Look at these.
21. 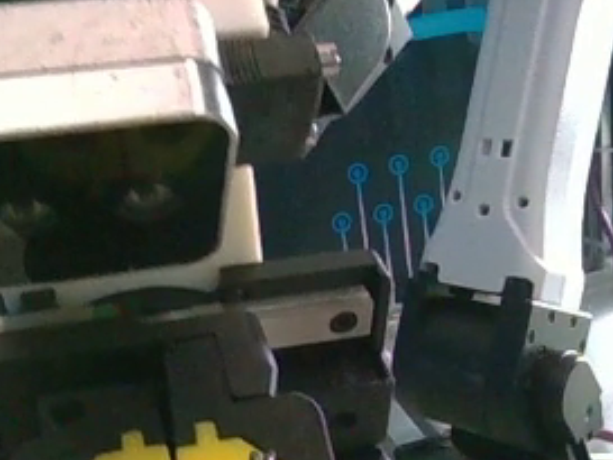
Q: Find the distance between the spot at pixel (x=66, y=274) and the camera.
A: 0.143m
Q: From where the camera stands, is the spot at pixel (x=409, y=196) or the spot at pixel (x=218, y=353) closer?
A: the spot at pixel (x=218, y=353)
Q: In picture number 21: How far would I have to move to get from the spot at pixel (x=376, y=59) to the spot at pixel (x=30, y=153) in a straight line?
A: 0.161m
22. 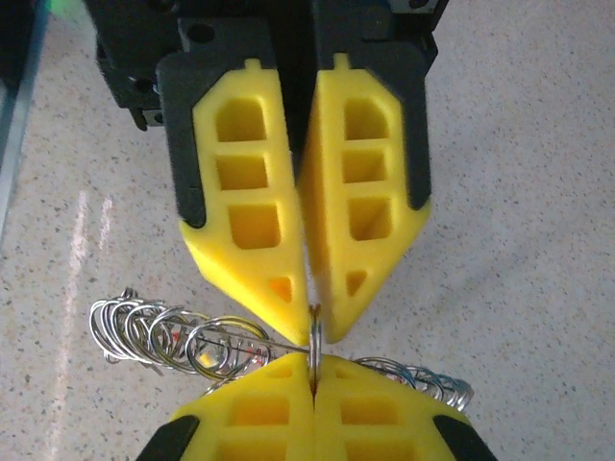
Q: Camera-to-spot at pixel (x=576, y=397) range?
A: 0.313m
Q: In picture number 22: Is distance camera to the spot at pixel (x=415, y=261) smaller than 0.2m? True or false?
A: false
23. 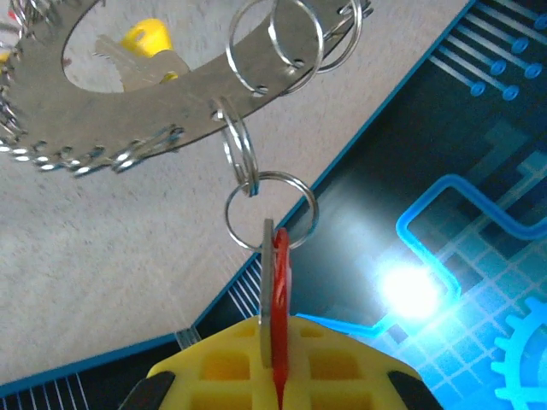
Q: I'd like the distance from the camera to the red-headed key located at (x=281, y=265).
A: 0.067m
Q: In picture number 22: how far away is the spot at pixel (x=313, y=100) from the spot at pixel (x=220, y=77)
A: 0.024m
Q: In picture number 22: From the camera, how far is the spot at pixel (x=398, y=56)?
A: 0.090m
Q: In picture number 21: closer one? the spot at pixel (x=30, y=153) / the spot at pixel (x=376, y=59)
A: the spot at pixel (x=30, y=153)
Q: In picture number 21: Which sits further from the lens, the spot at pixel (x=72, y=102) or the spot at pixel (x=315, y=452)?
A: the spot at pixel (x=315, y=452)
